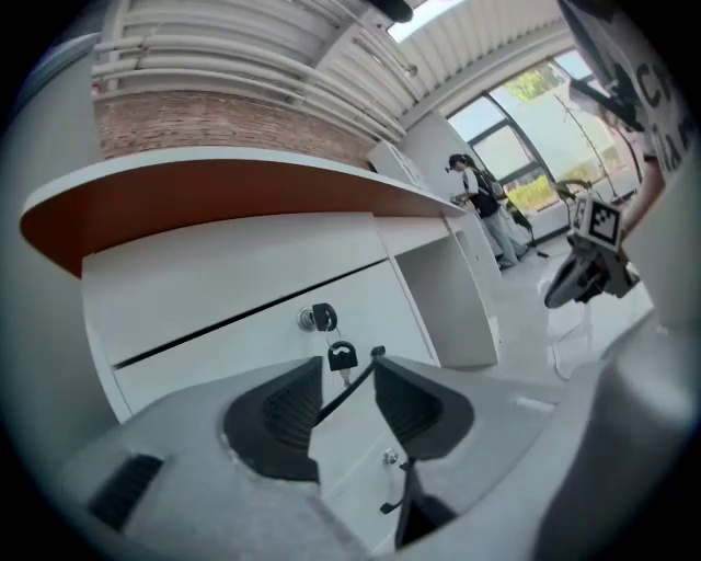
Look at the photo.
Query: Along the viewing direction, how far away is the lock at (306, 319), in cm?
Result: 12.8 cm.
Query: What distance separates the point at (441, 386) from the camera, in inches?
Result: 2.4 in.
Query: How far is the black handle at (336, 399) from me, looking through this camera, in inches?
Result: 4.7 in.
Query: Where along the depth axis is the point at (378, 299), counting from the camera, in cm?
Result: 19.5 cm.
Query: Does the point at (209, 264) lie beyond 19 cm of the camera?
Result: No.
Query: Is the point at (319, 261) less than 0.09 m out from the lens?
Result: No.
